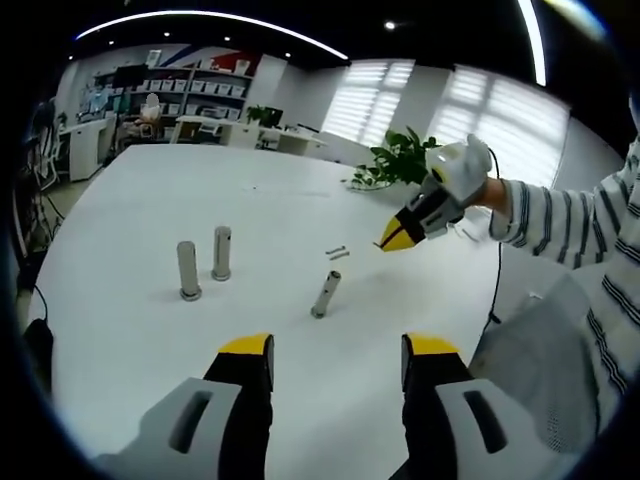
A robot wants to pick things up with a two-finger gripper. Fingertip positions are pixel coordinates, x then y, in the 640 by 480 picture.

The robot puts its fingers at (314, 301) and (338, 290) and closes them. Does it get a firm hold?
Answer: Yes

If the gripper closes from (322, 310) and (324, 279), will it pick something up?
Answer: Yes

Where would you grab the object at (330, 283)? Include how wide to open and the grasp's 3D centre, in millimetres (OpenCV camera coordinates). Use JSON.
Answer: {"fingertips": [[312, 289], [339, 298]], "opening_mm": 33, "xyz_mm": [-9, 56, 232]}

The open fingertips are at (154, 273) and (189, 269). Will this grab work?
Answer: No

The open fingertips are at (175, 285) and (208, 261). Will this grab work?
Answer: Yes

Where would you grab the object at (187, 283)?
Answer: [[169, 272], [206, 268]]

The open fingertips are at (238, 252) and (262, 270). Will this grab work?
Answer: No

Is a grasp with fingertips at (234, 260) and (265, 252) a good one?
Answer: No

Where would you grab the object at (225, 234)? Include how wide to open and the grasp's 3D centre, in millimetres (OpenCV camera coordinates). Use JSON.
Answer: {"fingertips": [[211, 244], [233, 261]], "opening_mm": 41, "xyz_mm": [-131, 10, 222]}

